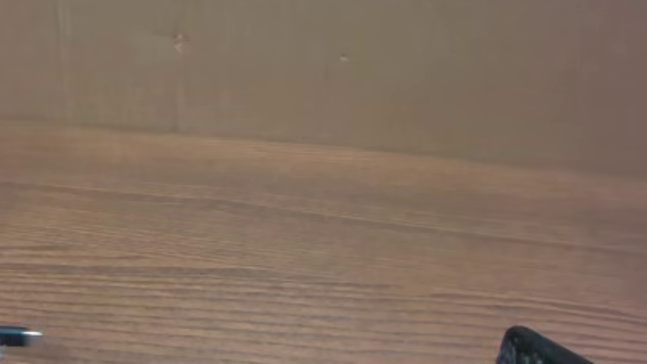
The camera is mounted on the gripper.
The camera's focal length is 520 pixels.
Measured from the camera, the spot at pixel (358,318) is 37.6 cm away.
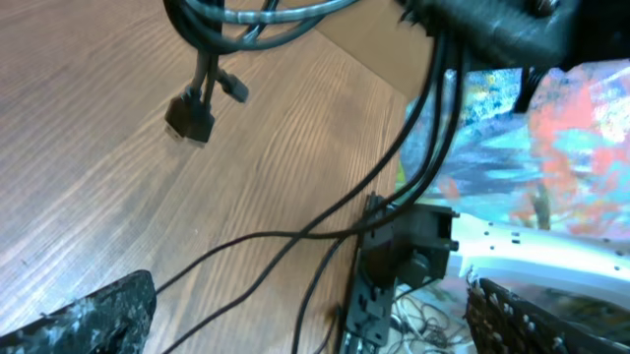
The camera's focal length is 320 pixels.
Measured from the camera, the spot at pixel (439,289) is 154.4 cm away.
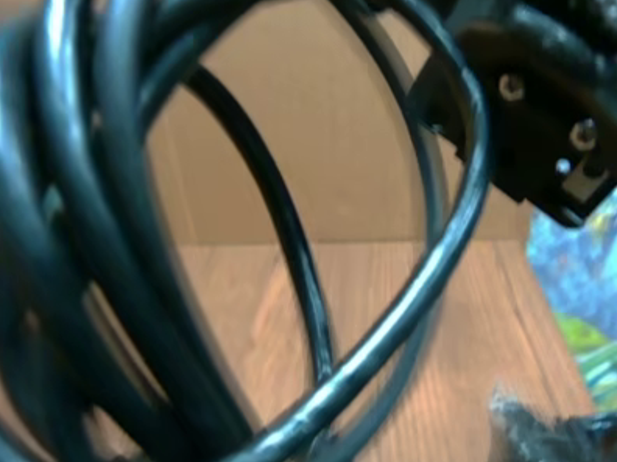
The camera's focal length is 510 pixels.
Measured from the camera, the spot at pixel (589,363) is 101.4 cm away.
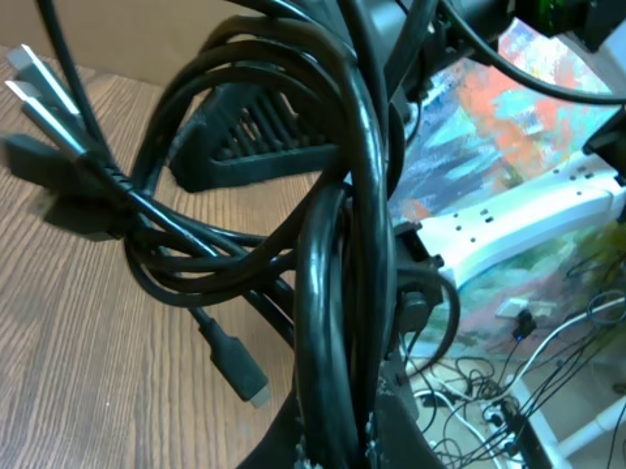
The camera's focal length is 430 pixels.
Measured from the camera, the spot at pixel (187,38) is 77.0 cm away.
